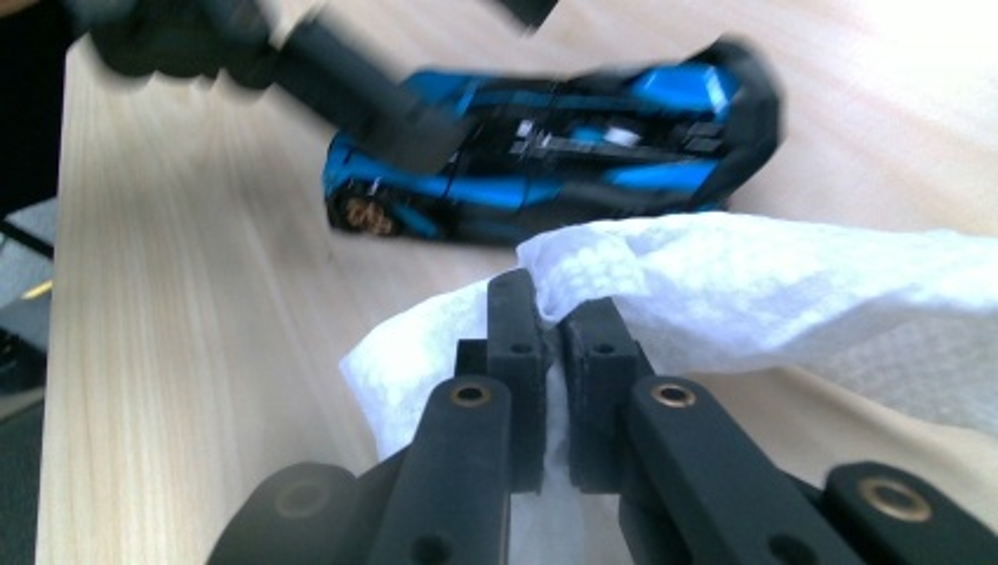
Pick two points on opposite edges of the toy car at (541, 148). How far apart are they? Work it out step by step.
Actual size ≈ 14.1 cm
Endpoints: (324, 171), (776, 124)
Size in pixels = √((776 − 324)² + (171 − 124)²) = 454 px
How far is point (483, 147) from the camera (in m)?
0.153
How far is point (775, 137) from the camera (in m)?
0.129
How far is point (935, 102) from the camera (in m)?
0.166
